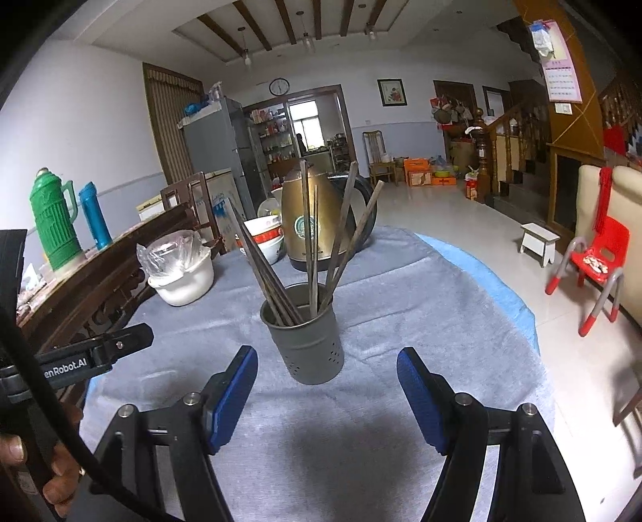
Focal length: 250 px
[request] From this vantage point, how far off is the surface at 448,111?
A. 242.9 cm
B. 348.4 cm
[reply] B
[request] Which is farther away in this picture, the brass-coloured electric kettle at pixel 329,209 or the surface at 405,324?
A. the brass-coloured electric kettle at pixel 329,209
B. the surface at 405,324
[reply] A
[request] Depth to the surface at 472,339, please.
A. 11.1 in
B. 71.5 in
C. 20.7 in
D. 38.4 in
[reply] A
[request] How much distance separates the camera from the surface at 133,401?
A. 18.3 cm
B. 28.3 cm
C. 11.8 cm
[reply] B
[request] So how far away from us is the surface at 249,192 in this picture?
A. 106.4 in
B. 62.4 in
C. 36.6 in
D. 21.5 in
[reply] A
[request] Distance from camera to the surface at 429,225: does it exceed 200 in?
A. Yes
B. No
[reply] B
